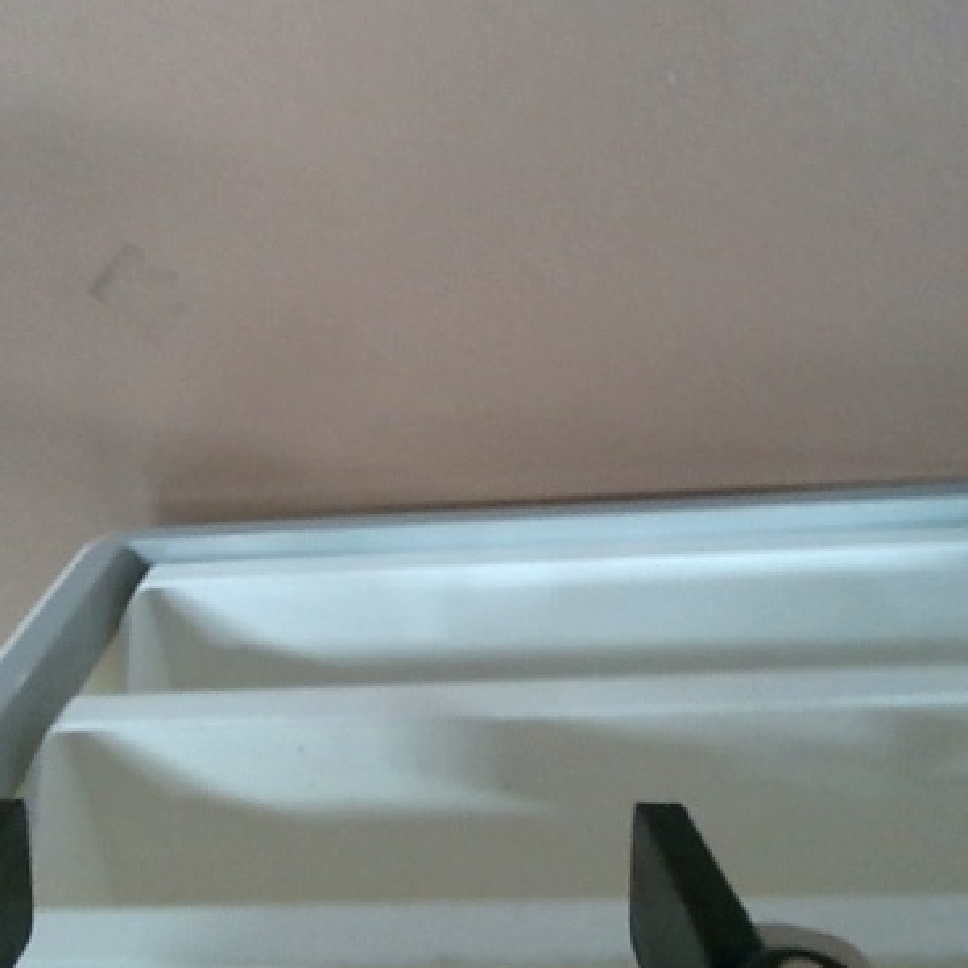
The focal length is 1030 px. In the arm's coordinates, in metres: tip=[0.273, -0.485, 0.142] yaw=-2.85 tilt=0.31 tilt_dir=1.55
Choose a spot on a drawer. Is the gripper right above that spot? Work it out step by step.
Drawer: pixel (468, 945)
Spot straight below the gripper: (405, 502)
Offset right in the picture ≈ 0.023 m
Offset up in the picture ≈ -0.011 m
Picture right, in the arm's axes = (cos(yaw), sin(yaw)) = (cos(-2.85), sin(-2.85)) = (-0.958, -0.287)
Picture up, in the arm's axes = (-sin(yaw), cos(yaw)) = (0.287, -0.958)
Move = offset right · picture right + offset up · picture up = 0.023 · (-0.958, -0.287) + (-0.011) · (0.287, -0.958) = (-0.025, 0.004) m
Target = tip + move = (0.273, -0.485) + (-0.025, 0.004) = (0.248, -0.481) m
Length of the move = √((-0.025)² + 0.004²) = 0.025 m
Lined up (within 0.02 m)? 0.025 ≥ 0.02, so no
